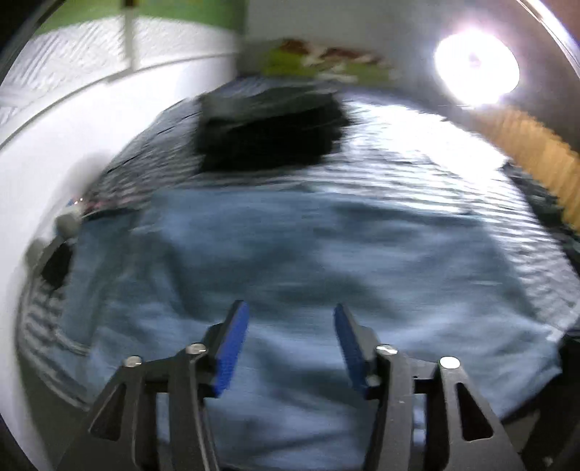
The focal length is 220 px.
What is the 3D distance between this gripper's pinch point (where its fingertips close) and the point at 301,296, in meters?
0.033

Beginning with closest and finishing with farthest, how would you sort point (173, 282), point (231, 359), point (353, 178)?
point (231, 359)
point (173, 282)
point (353, 178)

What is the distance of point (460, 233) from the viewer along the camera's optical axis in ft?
0.648

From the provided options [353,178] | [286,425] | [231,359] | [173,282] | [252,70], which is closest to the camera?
[231,359]

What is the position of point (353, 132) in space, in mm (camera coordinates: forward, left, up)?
(456, -146, 267)

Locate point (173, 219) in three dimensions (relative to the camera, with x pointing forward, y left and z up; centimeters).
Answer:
(19.3, 11.0, 2.8)

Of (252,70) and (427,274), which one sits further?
(252,70)

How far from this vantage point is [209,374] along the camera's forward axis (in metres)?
0.066

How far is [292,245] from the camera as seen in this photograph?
188 mm

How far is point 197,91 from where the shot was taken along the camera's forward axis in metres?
0.801

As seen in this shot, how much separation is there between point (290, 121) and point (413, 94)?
1469 mm

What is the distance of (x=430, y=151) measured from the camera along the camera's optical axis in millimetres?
433

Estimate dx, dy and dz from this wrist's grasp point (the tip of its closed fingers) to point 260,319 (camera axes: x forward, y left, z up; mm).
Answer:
(19, 20, -13)

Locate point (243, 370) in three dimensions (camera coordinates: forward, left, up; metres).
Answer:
(0.127, 0.030, -0.077)

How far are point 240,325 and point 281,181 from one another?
0.857ft

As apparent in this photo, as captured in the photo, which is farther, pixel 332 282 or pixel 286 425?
pixel 332 282

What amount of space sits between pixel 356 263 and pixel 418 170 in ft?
1.014

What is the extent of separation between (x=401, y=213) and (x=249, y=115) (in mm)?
248

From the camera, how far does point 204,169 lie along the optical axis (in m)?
0.350

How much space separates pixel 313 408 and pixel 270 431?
0.030 m

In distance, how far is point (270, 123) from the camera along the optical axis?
279 mm

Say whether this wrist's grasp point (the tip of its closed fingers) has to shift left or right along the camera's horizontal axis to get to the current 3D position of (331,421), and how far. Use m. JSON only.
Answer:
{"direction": "right", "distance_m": 0.025}

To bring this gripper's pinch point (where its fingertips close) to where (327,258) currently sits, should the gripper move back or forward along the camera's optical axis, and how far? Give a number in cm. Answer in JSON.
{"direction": "forward", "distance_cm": 5.6}

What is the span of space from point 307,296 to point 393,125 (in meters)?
0.588

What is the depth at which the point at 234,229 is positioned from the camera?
190mm

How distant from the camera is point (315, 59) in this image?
1.075 metres
